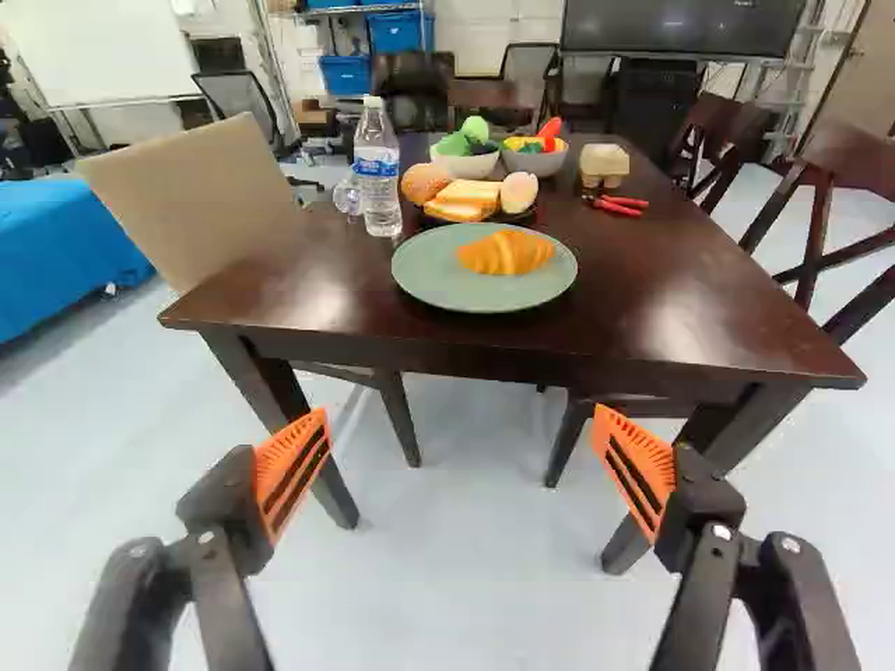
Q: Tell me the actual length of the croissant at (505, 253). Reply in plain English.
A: around 13.5 centimeters
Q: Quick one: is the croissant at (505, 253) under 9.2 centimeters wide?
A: Yes
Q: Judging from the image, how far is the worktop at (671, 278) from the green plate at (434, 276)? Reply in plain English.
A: The distance is about 32.2 centimeters.
